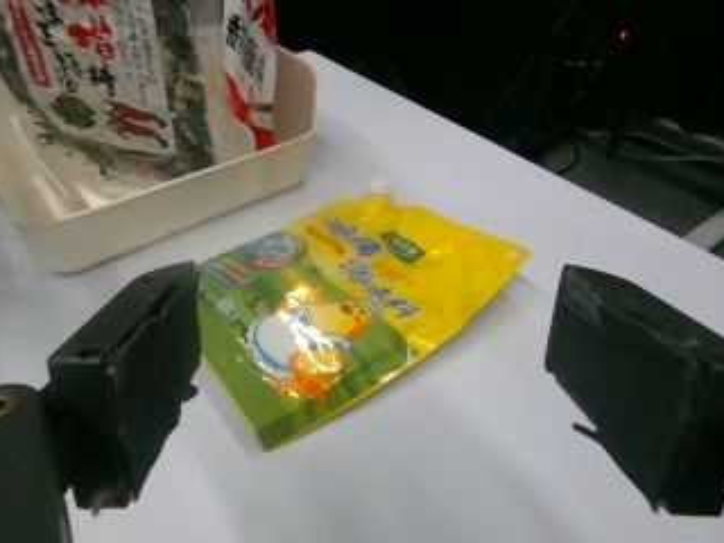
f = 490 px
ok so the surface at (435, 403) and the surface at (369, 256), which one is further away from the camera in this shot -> The surface at (369, 256).
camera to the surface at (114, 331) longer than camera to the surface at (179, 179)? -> No.
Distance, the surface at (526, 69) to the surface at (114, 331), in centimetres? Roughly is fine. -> 155 cm.
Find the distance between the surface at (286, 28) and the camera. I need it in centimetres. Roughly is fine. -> 132 cm.
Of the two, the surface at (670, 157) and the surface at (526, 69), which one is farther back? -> The surface at (670, 157).
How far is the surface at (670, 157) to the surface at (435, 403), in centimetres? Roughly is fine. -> 182 cm.
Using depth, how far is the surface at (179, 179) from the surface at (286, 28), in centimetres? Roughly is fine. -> 118 cm.
